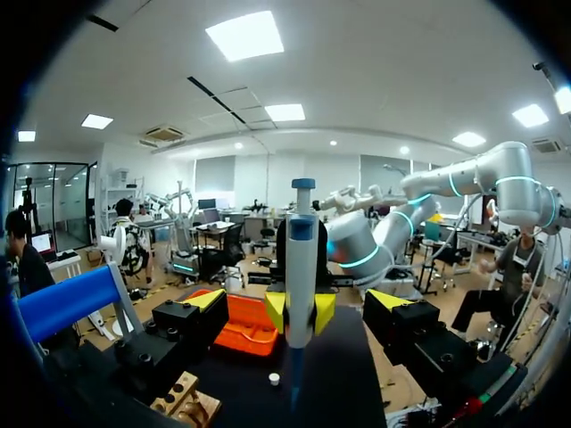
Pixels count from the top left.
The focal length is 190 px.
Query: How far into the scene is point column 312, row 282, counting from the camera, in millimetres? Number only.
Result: 138
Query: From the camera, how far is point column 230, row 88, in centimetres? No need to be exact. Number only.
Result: 191
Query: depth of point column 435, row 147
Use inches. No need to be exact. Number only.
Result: 122
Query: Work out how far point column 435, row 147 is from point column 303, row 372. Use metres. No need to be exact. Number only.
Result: 4.66
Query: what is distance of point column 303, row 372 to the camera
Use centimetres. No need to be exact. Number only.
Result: 34
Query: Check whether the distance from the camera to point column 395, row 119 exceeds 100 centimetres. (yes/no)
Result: yes
